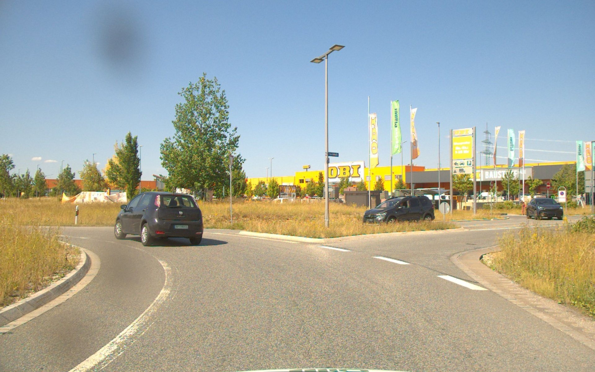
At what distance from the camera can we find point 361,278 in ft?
28.9

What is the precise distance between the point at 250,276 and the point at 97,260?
3827mm

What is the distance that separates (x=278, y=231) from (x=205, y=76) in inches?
1034

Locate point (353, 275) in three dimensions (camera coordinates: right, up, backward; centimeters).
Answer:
(91, -159, -900)

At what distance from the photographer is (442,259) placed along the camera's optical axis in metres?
11.3

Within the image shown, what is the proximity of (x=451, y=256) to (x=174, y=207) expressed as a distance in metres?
7.36

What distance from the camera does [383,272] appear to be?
9444 mm

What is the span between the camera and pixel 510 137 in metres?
61.6

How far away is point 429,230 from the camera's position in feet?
74.8

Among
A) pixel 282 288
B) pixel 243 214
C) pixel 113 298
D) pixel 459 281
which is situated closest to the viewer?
pixel 113 298

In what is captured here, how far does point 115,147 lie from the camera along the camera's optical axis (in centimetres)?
6320

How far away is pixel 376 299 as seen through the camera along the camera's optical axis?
23.4 ft

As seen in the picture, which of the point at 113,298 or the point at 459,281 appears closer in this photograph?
the point at 113,298

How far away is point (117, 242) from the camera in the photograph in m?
14.9

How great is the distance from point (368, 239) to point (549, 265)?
29.7ft

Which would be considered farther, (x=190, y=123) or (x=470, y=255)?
(x=190, y=123)

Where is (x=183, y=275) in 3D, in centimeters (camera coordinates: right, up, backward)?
(-212, -157, -894)

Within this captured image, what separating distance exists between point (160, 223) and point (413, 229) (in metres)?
12.4

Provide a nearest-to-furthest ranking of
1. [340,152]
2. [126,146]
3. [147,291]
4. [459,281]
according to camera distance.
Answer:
[147,291]
[459,281]
[340,152]
[126,146]

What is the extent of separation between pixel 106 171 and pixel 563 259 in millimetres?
61128

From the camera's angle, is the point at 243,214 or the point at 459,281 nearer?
the point at 459,281

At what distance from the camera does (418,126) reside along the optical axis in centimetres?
4446

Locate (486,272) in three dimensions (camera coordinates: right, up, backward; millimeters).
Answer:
(3580, -1661, -9759)
